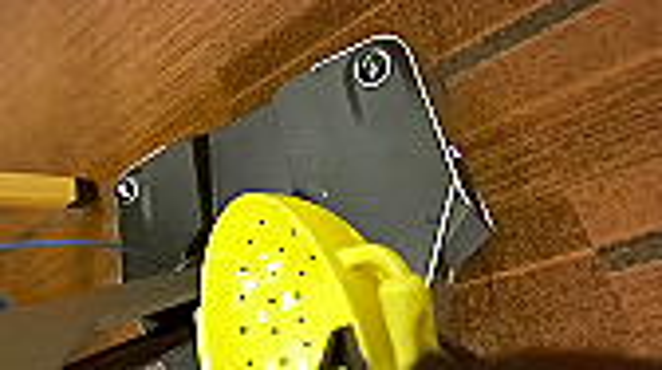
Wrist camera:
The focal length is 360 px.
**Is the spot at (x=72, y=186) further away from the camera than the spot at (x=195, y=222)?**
Yep

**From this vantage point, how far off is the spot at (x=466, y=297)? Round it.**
Approximately 70 centimeters

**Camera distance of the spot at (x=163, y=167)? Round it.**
Approximately 67 centimeters

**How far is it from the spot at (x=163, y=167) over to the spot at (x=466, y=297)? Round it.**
Approximately 64 centimeters

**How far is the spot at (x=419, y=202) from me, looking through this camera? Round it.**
Approximately 45 centimeters

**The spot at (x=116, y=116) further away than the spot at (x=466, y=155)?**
Yep

